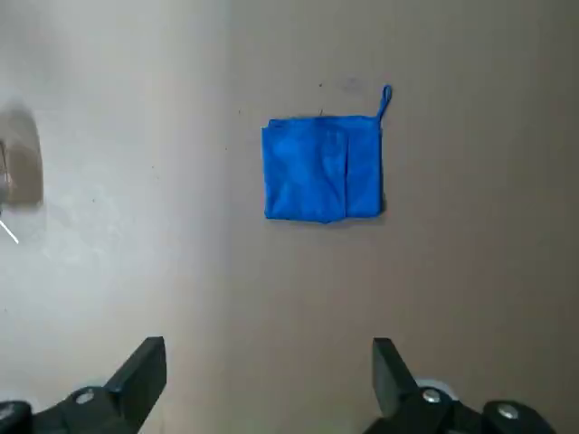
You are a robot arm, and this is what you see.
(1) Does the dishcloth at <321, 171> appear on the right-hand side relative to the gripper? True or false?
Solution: true
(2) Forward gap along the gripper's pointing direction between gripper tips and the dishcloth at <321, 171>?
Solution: 14.2 inches along the approach axis.
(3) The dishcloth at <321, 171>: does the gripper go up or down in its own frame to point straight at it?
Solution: Go up.
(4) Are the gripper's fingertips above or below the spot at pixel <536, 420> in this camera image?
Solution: In the camera image, the gripper's fingertips are above the spot at pixel <536, 420>.
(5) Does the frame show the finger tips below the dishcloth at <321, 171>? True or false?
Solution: True.
